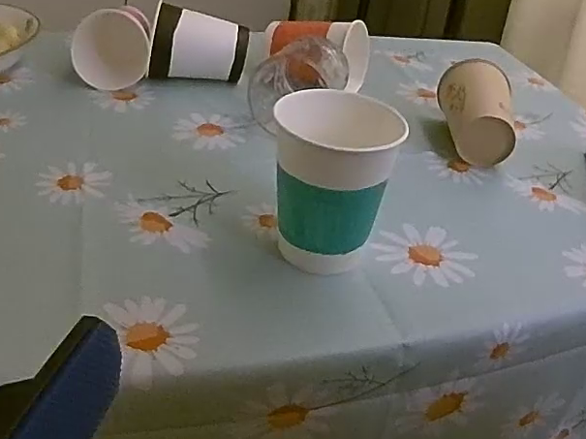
Prompt: A point further along the ray from the black-and-white cup located at (197, 44) past the orange-and-white cup located at (357, 52) lies on which side of the orange-and-white cup located at (357, 52), left or right? Return JSON.
Response: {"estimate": "right"}

Prompt: Sweeping the pink-and-white cup located at (107, 58) closer to the beige paper cup located at (476, 110): fingers go on which side of the pink-and-white cup located at (107, 58), right or left, in the camera view? Return JSON.
Response: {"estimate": "left"}

Prompt: If I tell someone standing where the camera is to look right of the pink-and-white cup located at (107, 58) to find the black-and-white cup located at (197, 44), is that correct advice? Return JSON.
Response: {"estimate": "yes"}

